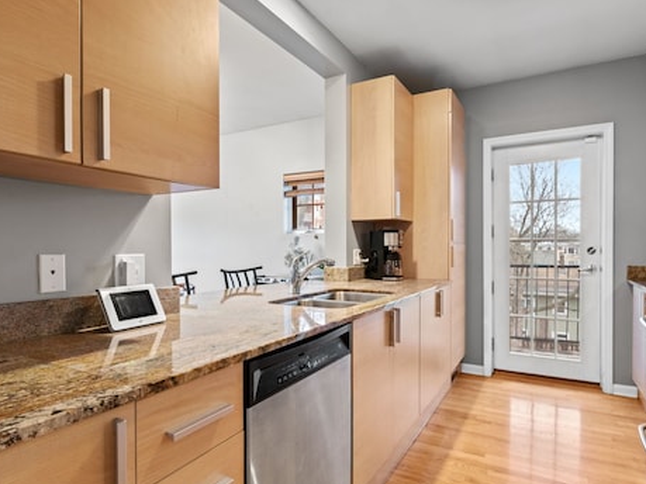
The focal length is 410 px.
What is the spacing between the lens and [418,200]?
127 inches

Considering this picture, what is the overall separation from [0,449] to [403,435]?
1.88 metres

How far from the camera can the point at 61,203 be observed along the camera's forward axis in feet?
4.07

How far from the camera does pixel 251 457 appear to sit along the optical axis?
3.46 feet

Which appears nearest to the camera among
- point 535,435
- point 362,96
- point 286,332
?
point 286,332

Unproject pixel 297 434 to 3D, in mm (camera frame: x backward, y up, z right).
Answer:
(-1234, -575, -76)

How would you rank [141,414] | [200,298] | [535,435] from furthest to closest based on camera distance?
1. [535,435]
2. [200,298]
3. [141,414]

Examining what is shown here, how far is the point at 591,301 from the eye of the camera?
10.6 ft

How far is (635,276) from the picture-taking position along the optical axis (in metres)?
3.04

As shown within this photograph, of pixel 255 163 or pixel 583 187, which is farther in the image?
pixel 255 163

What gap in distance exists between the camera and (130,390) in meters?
0.75

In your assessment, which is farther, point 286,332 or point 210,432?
point 286,332

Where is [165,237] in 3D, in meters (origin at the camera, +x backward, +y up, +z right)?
(-1.56, 0.02, -0.60)

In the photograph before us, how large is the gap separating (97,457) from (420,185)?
9.42 feet

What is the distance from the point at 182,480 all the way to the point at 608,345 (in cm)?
334

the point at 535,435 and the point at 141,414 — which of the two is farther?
the point at 535,435

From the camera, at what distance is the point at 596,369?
322 cm

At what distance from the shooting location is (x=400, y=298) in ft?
6.62

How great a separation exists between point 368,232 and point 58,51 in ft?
8.43

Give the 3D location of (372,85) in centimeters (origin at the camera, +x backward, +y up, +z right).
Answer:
(-289, 110, 34)

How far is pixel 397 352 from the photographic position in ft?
6.62

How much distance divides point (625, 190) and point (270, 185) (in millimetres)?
3514

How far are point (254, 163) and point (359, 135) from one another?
2543mm
